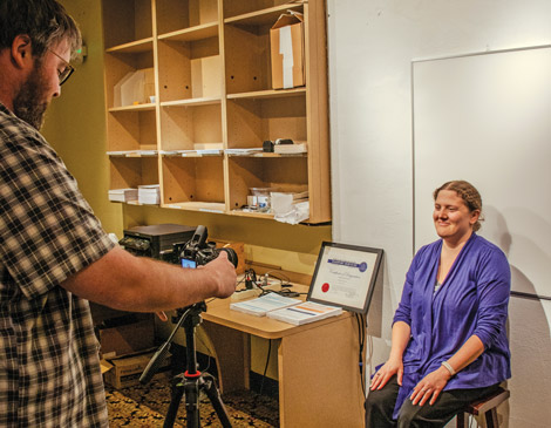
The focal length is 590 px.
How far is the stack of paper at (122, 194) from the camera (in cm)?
437.1
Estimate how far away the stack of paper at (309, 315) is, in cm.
283.8
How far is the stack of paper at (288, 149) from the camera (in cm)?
307.3
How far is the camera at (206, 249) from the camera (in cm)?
231.8
